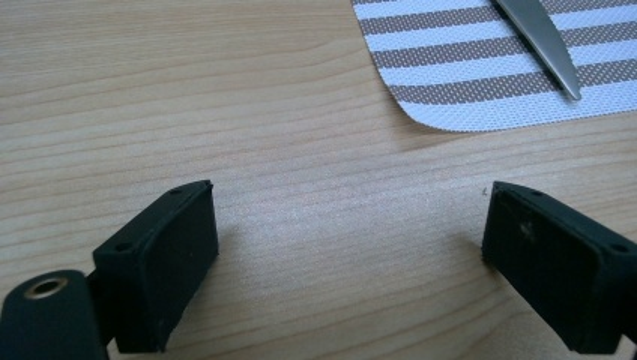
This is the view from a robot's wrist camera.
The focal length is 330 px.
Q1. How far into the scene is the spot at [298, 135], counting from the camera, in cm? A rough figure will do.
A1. Somewhere near 12 cm.

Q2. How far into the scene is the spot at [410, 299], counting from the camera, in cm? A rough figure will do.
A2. Somewhere near 10 cm.

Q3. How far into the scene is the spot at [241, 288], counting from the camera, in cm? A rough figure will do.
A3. Somewhere near 10 cm.

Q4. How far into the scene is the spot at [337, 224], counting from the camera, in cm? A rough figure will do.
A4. Somewhere near 11 cm.

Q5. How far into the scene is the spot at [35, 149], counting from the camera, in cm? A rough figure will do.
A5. Somewhere near 12 cm.

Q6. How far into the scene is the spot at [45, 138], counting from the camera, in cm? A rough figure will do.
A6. Somewhere near 12 cm.

